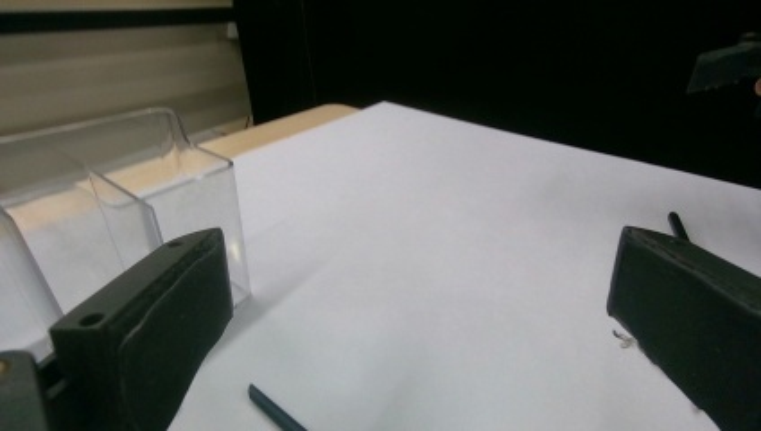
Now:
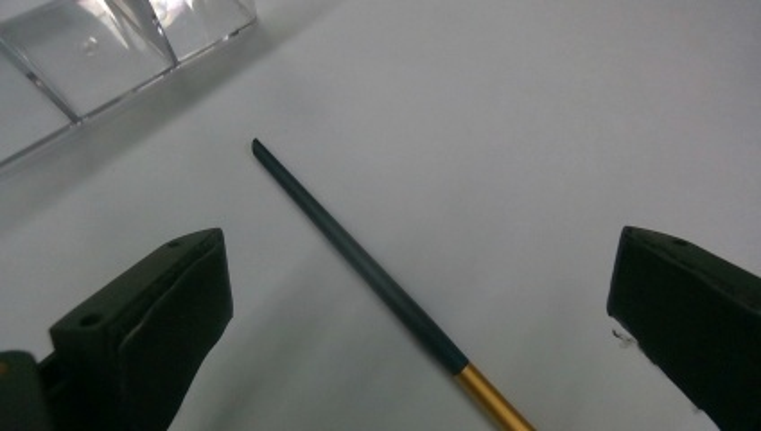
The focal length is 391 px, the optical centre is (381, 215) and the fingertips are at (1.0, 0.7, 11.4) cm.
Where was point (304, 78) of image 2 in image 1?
[288, 331]
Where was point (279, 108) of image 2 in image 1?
[269, 357]
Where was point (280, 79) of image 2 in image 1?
[270, 335]
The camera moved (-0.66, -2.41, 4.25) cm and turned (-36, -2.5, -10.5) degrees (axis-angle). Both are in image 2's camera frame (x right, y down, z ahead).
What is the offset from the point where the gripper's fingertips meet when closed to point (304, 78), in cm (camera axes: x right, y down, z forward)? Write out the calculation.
Same point in image 1: (288, 331)
Lens distortion: small
With the camera's turn undone = (288, 331) rotated by (36, 2.5, 10.5) degrees = (307, 60)
Shift in y = 60 - 78 = -18 px
Pixels from centre = 60 - 215 = -155 px
Depth = (focal length * move down - pixels from centre * move ahead) / shift = (391 * (-2.41) - (-155) * 4.25) / (-18) = (-942.31 - (-658.75)) / (-18) = -283.56 / (-18) = 15.8 cm
Right of the camera = (x - centre x) * depth / focal length = (304 - 381) * 15.8 / 391 = -3.1 cm
Down from the camera = (y - centre y) * depth / focal length = (78 - 215) * 15.8 / 391 = -5.5 cm
Offset = (right, down, depth) - fingertips = (-3.1, -5.5, 15.8) - (1.0, 0.7, 11.4) = (-4.1, -6.2, 4.4) cm
Between the fingers? no
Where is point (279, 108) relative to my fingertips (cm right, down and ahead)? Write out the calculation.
Same point in image 1: (269, 357)
Lens distortion: small
With the camera's turn undone = (269, 357) rotated by (36, 2.5, 10.5) degrees = (288, 83)
Shift in y = 83 - 108 = -25 px
Pixels from centre = 83 - 215 = -132 px
Depth = (focal length * move down - pixels from centre * move ahead) / shift = (391 * (-2.41) - (-132) * 4.25) / (-25) = (-942.31 - (-561)) / (-25) = -381.31 / (-25) = 15.3 cm
Right of the camera = (x - centre x) * depth / focal length = (279 - 381) * 15.3 / 391 = -4.0 cm
Down from the camera = (y - centre y) * depth / focal length = (108 - 215) * 15.3 / 391 = -4.2 cm
Offset = (right, down, depth) - fingertips = (-4.0, -4.2, 15.3) - (1.0, 0.7, 11.4) = (-5.0, -4.9, 3.9) cm
Between the fingers? no
